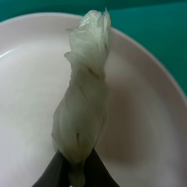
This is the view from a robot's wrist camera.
> Could you work out the distance between the twisted white wad at (x=85, y=98) and the spot at pixel (x=32, y=162)?
Best guess: 6.3 cm.
> From this vantage point, how far off is the twisted white wad at (x=85, y=98)?
I'd say 11.2 cm.
> Give the depth of the spot at pixel (x=32, y=162) relative to the camera.
The camera is 12.1 cm from the spot at pixel (x=32, y=162).
